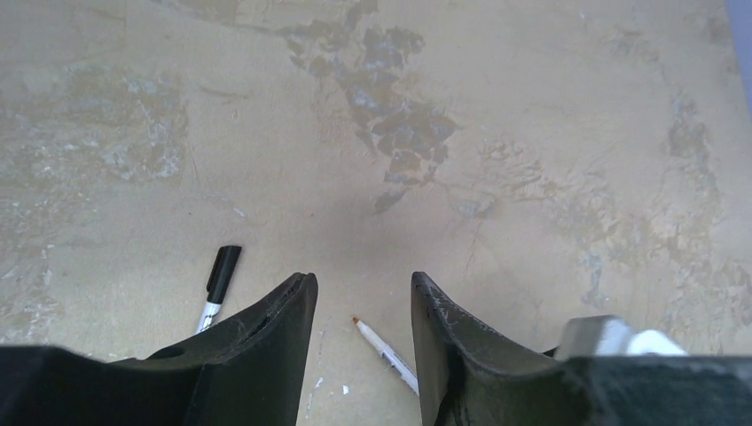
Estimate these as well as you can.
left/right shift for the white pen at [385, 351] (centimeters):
right by 1.0
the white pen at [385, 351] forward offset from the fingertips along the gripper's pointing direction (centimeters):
4.1
